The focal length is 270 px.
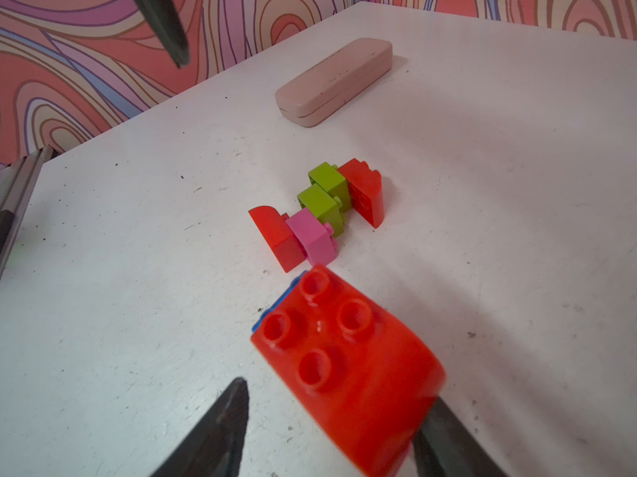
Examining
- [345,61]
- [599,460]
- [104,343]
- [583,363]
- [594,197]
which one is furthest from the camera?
[345,61]

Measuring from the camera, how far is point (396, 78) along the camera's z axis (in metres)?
0.358

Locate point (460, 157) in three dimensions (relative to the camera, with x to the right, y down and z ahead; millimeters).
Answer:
(132, -70, 243)

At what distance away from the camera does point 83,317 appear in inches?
9.84

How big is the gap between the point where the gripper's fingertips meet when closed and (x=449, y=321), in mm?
102

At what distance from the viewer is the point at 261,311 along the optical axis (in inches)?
8.05

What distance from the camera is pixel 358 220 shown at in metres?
0.231

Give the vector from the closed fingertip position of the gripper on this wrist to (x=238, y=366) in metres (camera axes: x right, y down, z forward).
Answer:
(-0.059, 0.030, 0.089)

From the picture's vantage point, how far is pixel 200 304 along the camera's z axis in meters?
0.223

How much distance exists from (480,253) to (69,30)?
69.6cm

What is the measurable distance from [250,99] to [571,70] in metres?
0.417

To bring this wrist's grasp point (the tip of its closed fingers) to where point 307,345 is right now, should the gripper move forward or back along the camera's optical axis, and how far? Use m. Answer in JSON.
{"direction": "back", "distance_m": 0.020}

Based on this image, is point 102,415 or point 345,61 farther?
point 345,61

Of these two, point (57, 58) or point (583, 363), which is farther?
point (57, 58)

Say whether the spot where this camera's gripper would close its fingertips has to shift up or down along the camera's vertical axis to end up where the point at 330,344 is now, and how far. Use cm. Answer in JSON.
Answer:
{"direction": "up", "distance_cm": 2.3}

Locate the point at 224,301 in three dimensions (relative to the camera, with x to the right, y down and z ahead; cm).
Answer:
(-7.5, 4.7, 21.9)

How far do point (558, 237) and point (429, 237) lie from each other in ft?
0.271

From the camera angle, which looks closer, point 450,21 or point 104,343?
point 104,343

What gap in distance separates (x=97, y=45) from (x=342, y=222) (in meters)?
0.584

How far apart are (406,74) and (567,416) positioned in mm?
374

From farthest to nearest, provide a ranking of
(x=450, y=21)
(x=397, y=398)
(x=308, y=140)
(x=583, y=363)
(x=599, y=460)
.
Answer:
(x=450, y=21), (x=308, y=140), (x=583, y=363), (x=599, y=460), (x=397, y=398)

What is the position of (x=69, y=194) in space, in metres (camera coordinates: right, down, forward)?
(-0.358, -0.059, 0.401)

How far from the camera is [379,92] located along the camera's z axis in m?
0.349

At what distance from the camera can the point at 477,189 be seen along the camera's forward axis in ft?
0.710

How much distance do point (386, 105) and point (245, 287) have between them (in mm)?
260

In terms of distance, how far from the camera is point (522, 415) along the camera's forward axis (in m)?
0.128

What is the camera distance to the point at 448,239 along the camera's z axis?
0.643 ft
